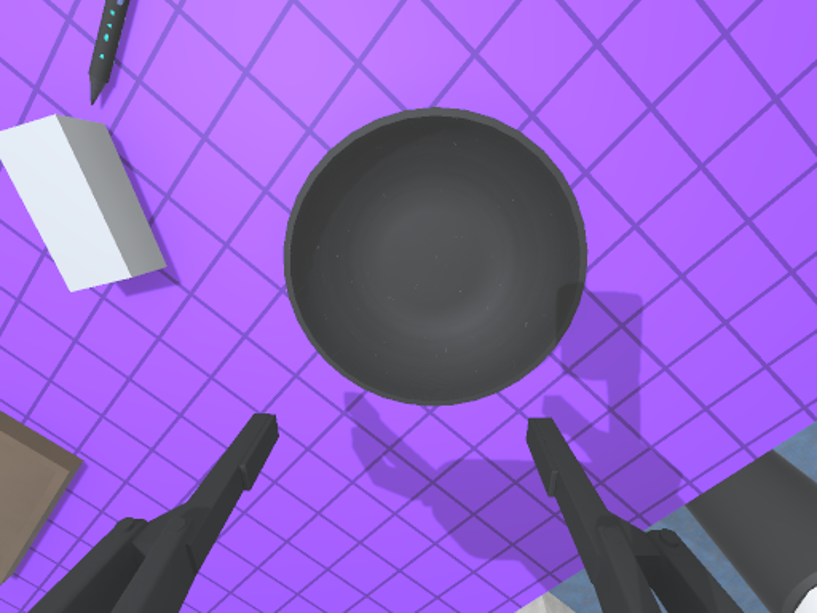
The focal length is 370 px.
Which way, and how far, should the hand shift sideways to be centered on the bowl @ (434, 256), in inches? right by 0.6 in
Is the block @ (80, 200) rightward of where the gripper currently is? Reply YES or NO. NO
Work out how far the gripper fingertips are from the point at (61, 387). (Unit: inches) about 9.3 in
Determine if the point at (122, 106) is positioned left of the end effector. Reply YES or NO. YES
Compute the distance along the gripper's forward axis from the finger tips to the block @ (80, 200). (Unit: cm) about 4.6 cm
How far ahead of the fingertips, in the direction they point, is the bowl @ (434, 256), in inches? about 2.4 in
